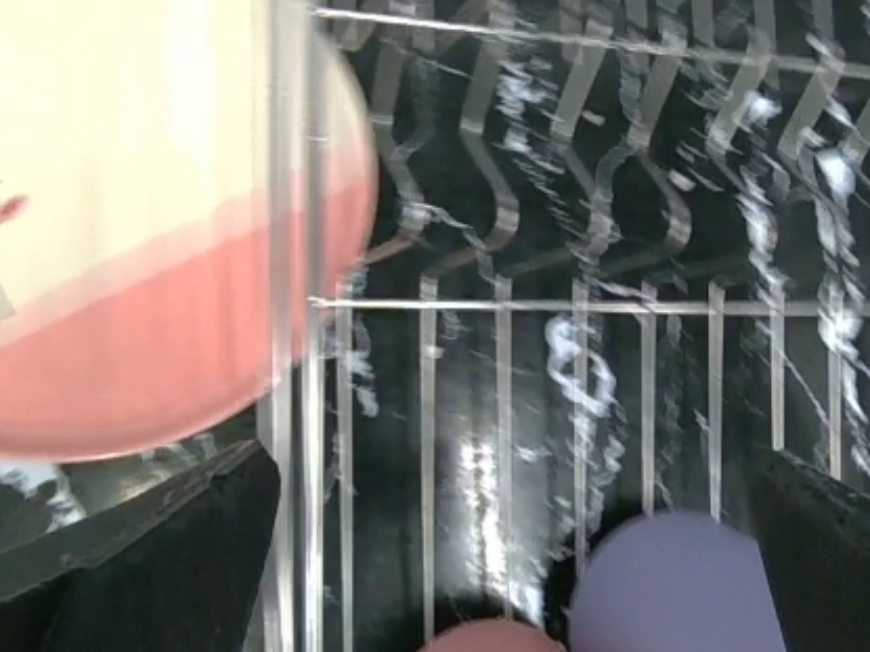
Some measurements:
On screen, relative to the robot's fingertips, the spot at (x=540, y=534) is lower.
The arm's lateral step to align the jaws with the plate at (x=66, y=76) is 16.8 cm left.
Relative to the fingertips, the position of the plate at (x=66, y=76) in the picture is higher.
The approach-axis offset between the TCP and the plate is 18.7 cm.
